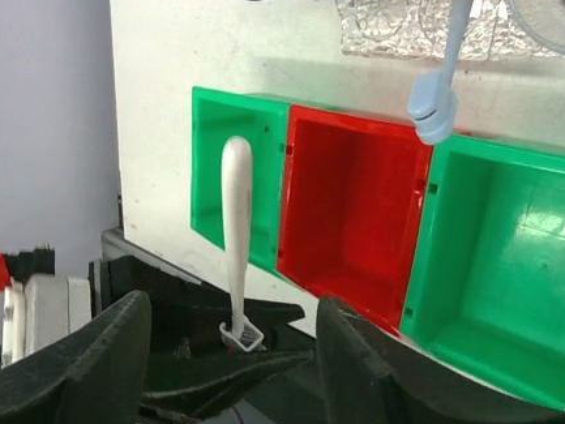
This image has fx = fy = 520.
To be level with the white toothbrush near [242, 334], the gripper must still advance 0.07 m.
